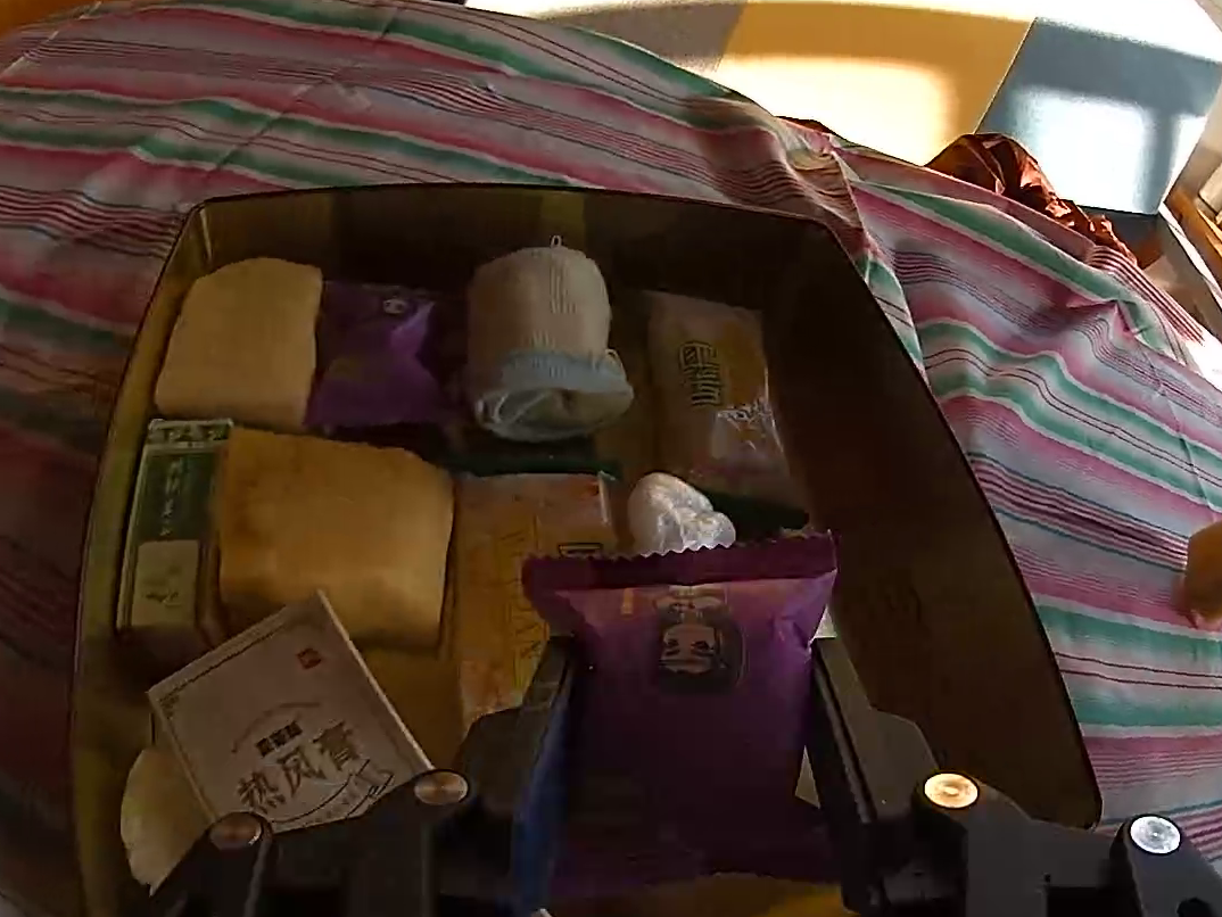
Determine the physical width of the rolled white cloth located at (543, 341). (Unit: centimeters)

About 5.3cm, judging by the image.

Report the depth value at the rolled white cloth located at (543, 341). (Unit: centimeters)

Roughly 22.8cm from the viewpoint.

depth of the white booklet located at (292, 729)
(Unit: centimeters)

I'd estimate 12.3cm.

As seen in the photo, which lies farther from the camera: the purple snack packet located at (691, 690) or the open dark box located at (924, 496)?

The open dark box is the more distant one.

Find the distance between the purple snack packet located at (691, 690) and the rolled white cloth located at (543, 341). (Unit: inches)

Roughly 6.0in in a straight line.

